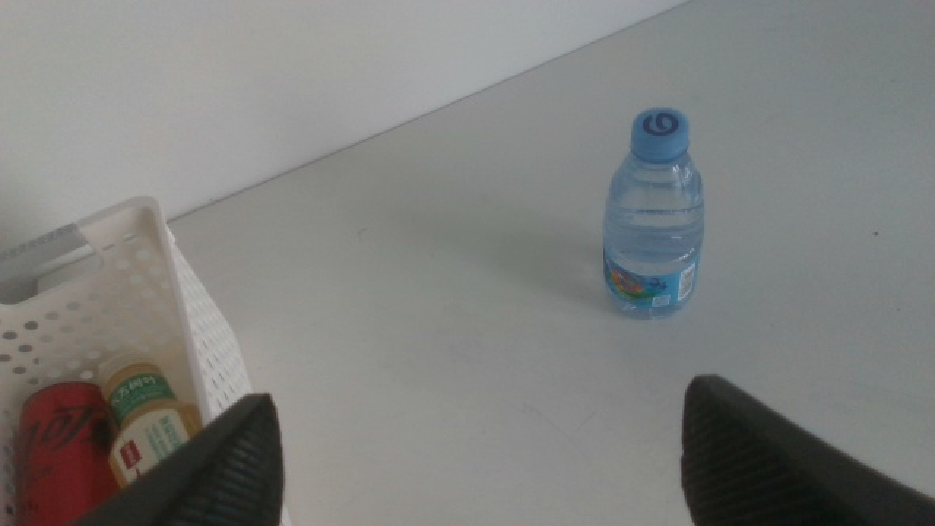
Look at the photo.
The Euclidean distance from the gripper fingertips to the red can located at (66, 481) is 0.39 meters.
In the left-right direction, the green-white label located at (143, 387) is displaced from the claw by 0.23 meters left.
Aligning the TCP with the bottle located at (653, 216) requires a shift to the right.
